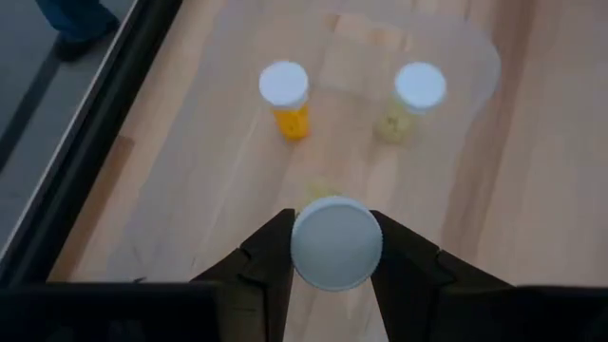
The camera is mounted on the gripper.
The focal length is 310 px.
### 5 centimetres of clearance, enough for the round white cap seen at <419, 79>?
yes

### Give me the depth of the round white cap seen at <419, 79>. Use centimeters.
17

